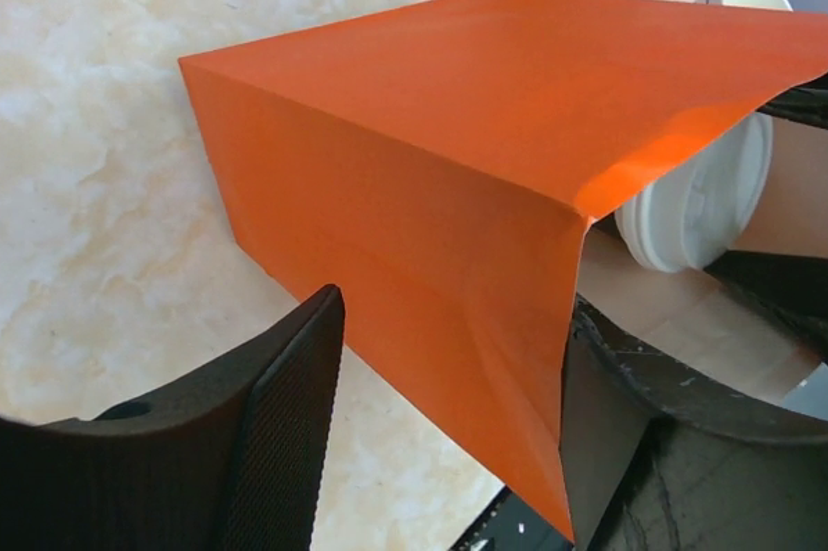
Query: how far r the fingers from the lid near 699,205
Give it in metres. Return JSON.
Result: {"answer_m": 0.148}
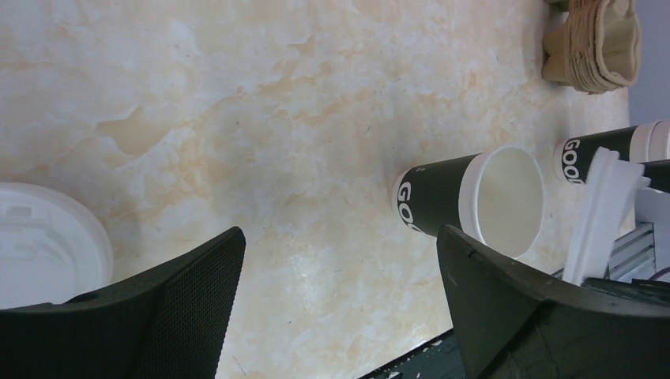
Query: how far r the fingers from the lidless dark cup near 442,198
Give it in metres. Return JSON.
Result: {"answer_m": 0.143}
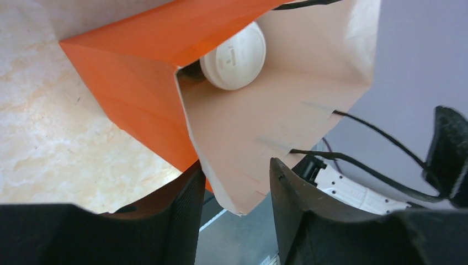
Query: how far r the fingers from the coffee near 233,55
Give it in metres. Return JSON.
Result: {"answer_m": 0.169}
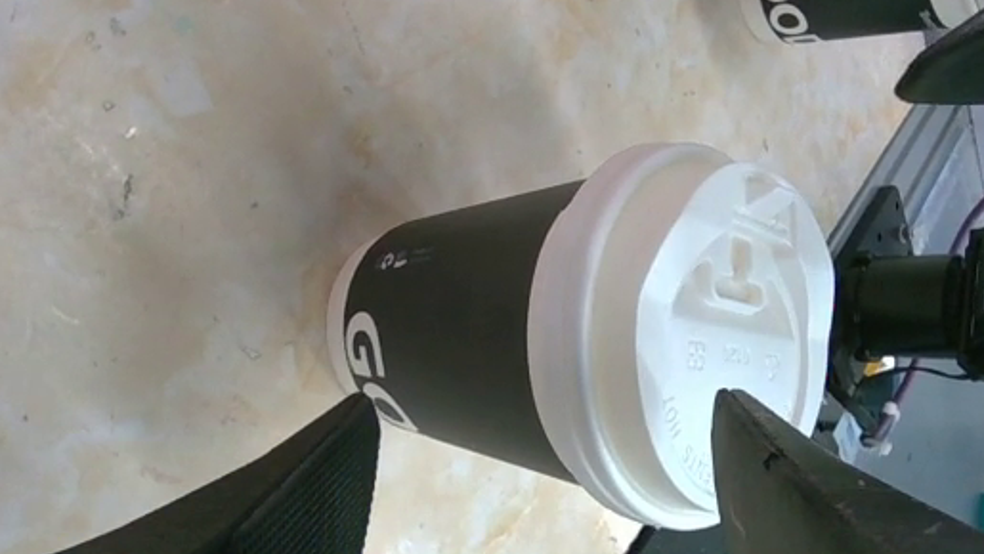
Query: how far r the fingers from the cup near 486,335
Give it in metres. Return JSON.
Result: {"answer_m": 0.038}
